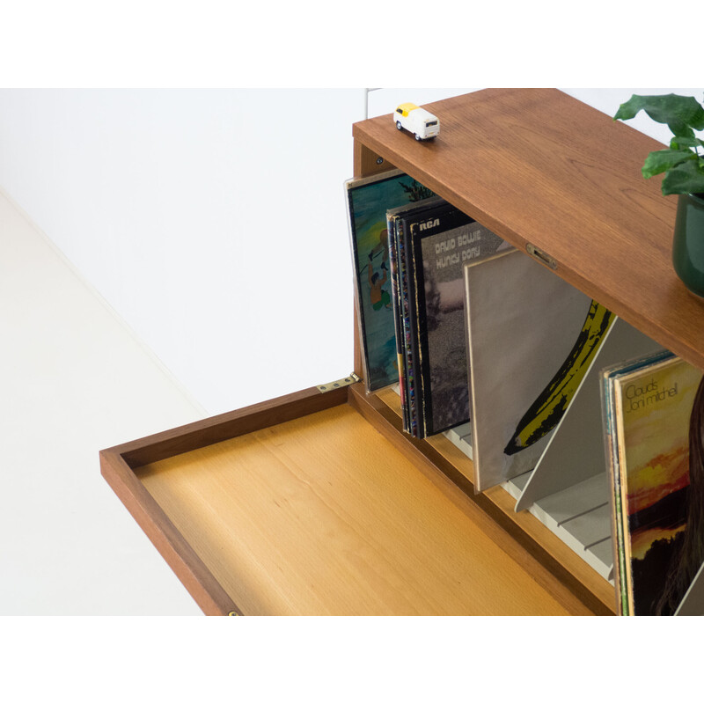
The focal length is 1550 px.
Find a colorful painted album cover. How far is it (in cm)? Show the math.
Position in the image: (377, 267)
Edges: (375, 389), (378, 174)
Span in pixels = sqrt((378 - 375)^2 + (389 - 174)^2) = 215 px
Actual span: about 28.6 cm
Depth = focal length * actual span / span in pixels = 1550 * 28.6 / 215 = 206.2 cm
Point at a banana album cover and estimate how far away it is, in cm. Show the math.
Position in the image: (524, 359)
Edges: (504, 480), (536, 262)
Span in pixels = sqrt((536 - 504)^2 + (480 - 262)^2) = 220 px
Actual span: about 27.7 cm
Depth = focal length * actual span / span in pixels = 1550 * 27.7 / 220 = 195.2 cm
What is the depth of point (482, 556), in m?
1.95
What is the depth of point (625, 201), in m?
1.83
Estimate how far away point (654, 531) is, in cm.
173.3
